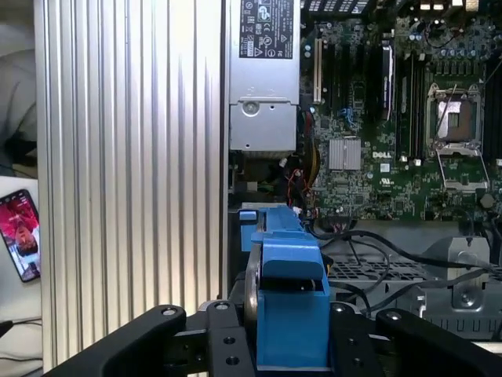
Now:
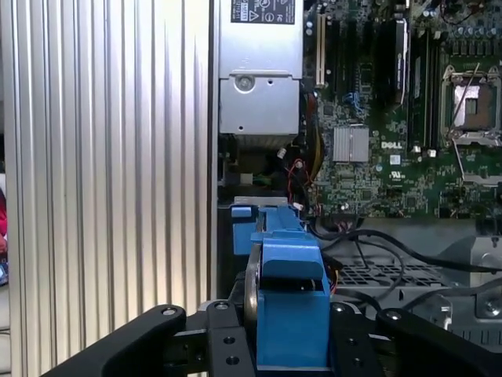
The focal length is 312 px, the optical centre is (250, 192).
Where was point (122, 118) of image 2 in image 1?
[141, 131]
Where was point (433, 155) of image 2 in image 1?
[418, 164]
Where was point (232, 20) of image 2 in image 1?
[240, 56]
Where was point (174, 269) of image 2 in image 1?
[187, 265]
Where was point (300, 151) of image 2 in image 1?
[299, 160]
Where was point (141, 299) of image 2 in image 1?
[157, 293]
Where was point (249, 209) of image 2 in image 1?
[254, 213]
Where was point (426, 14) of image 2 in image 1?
[412, 38]
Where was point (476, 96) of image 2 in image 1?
[458, 110]
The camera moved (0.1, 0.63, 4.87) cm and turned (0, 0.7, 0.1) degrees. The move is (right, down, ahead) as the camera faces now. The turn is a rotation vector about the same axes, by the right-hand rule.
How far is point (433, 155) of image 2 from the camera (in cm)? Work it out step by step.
In image 1: (418, 164)
Lens distortion: small
Without the rotation = (418, 164) rotated by (0, -0.7, -0.1) degrees = (413, 164)
Disparity in x = 413 - 433 = -20 px
Pixels from centre = 413 - 250 = 163 px
Depth = (focal length * move right - pixels from centre * move ahead) / disparity = (312 * 0.1 - 163 * 4.87) / (-20) = (31.2 - 793.81) / (-20) = -762.61 / (-20) = 38.1 cm
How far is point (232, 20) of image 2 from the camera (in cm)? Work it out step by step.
In image 1: (240, 56)
Lens distortion: small
Without the rotation = (240, 56) rotated by (0, -0.7, -0.1) degrees = (236, 56)
Disparity in y = 56 - 20 = 36 px
Pixels from centre = 56 - 192 = -136 px
Depth = (focal length * move down - pixels from centre * move ahead) / disparity = (312 * 0.63 - (-136) * 4.87) / 36 = (196.56 - (-662.32)) / 36 = 858.88 / 36 = 23.9 cm
